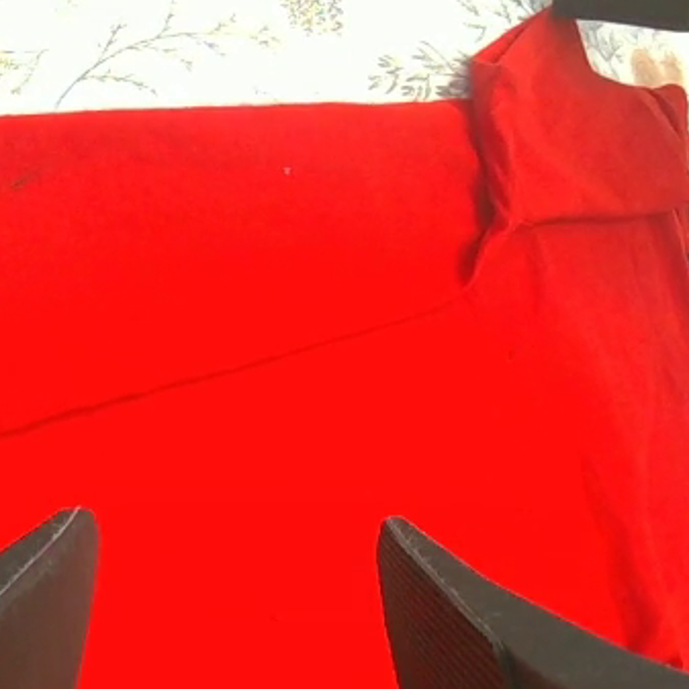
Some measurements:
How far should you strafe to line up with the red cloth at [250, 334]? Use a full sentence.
The left-right offset of the red cloth with respect to the end effector is 0.2 inches right.
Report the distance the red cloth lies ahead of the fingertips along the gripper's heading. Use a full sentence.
Measured along the approach axis, the fingertips are short of the red cloth by 6.1 inches.
